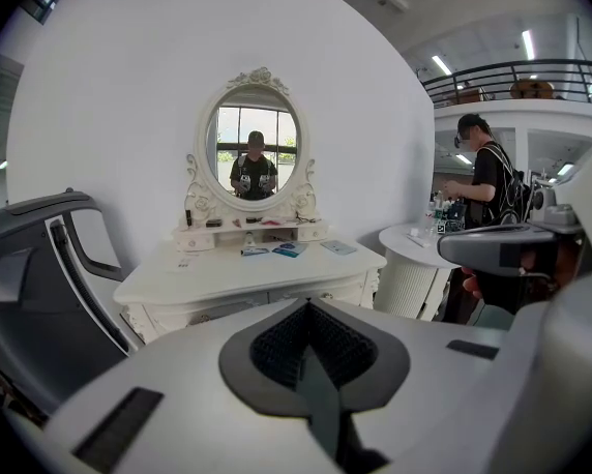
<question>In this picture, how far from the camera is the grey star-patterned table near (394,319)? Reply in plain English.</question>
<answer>I can't spot any grey star-patterned table.</answer>
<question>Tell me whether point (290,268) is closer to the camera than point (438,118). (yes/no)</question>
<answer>Yes.</answer>
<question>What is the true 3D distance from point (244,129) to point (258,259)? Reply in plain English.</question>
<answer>The distance from point (244,129) to point (258,259) is 0.602 metres.</answer>
